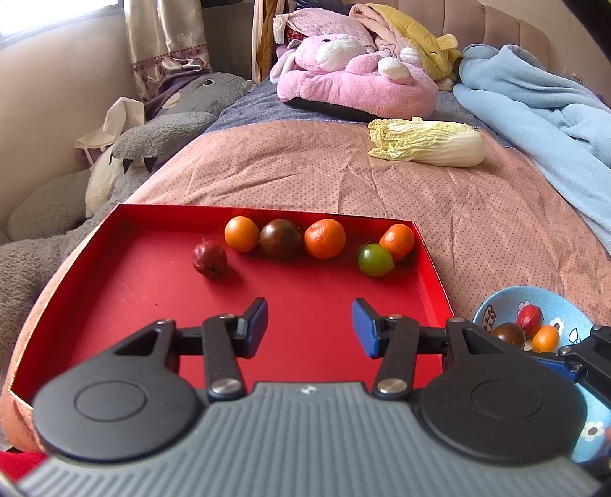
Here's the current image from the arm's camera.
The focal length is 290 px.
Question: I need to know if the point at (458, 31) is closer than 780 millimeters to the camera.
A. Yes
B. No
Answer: B. No

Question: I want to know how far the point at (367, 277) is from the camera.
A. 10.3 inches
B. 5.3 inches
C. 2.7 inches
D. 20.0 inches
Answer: A. 10.3 inches

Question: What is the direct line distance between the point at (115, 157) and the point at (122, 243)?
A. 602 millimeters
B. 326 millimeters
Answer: A. 602 millimeters

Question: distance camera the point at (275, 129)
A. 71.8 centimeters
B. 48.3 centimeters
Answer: B. 48.3 centimeters

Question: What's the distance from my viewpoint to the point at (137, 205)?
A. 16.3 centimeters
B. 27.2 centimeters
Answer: B. 27.2 centimeters

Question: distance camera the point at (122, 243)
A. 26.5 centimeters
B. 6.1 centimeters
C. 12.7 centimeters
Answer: A. 26.5 centimeters

